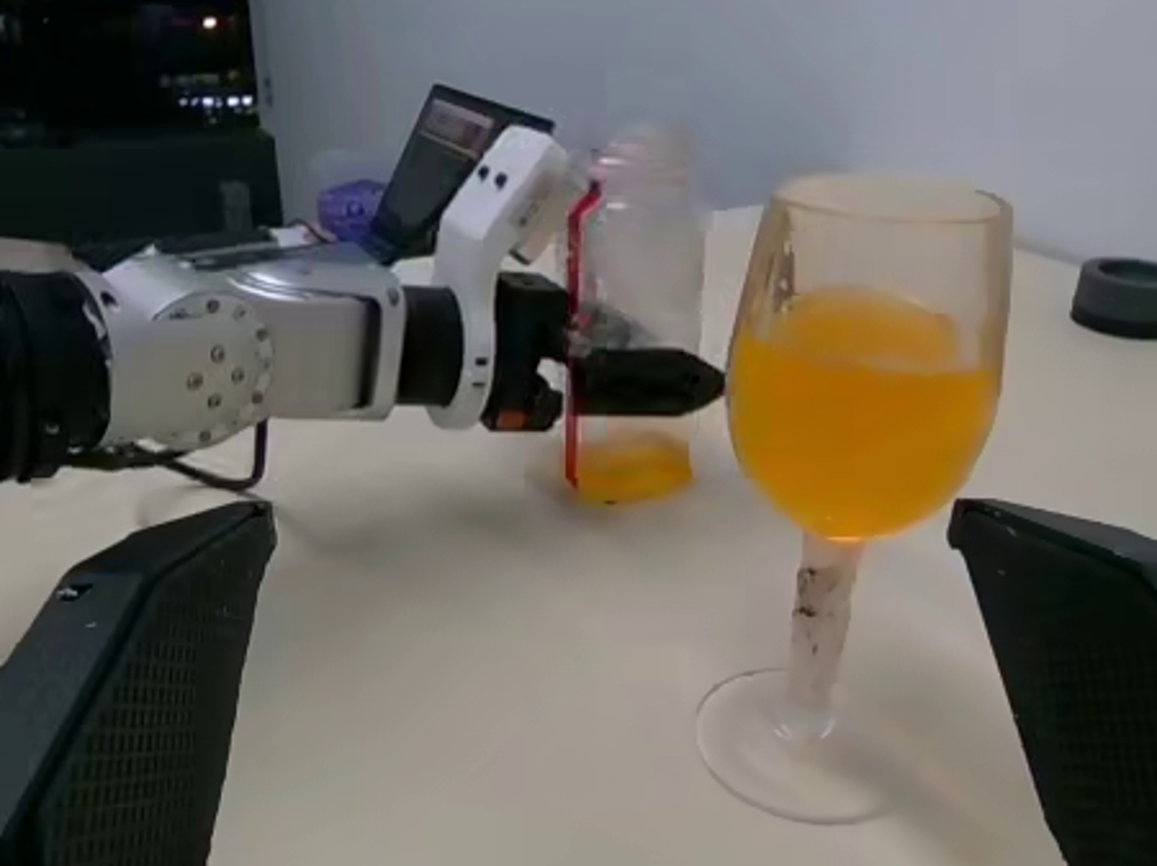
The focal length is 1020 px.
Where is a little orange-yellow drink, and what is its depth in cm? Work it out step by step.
Location: (860, 404)
Endpoints: (731, 413), (993, 413)
Apparent size = 993 − 731 = 262 px
Real size ≈ 6.3 cm
Depth = focal length × real size / apparent size = 1020 × 6.3 / 262 = 24.5 cm
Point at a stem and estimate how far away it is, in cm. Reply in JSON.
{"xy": [829, 564], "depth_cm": 27.5}
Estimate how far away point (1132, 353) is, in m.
0.596
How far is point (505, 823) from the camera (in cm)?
29.0
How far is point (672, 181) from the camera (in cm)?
40.0
